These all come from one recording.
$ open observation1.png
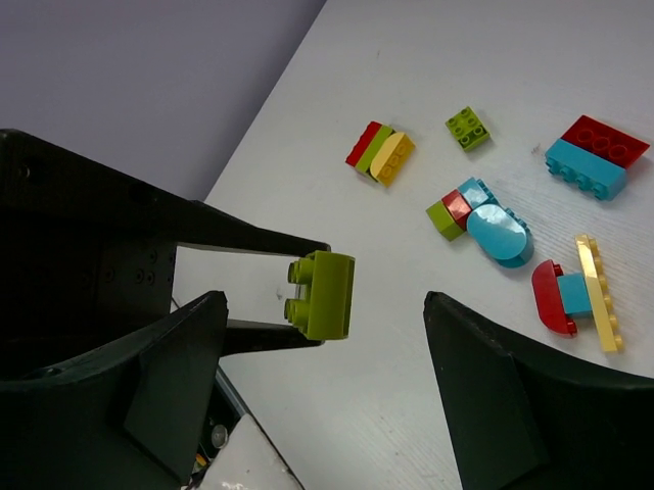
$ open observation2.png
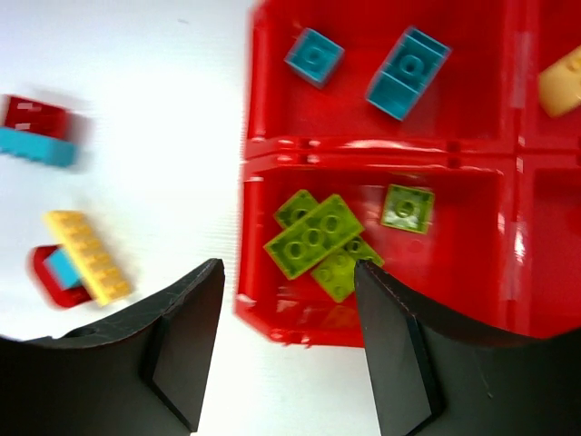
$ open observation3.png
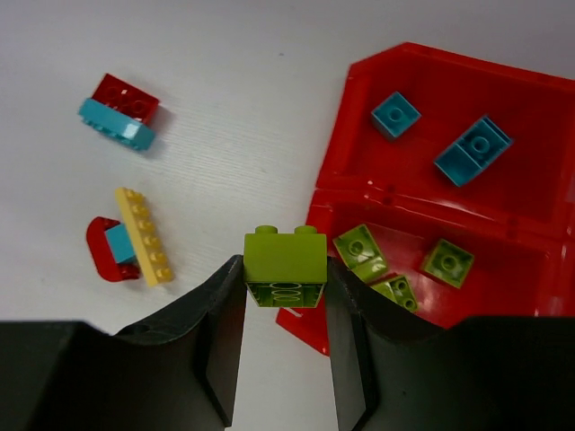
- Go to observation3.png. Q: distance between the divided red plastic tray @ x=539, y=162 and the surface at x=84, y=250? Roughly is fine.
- Just about 41cm.
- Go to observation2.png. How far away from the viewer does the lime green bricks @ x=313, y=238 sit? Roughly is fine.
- Approximately 26cm.
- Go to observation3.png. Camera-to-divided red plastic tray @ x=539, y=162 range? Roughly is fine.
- Approximately 28cm.
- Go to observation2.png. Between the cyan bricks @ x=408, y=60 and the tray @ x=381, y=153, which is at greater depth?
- Farther: the cyan bricks
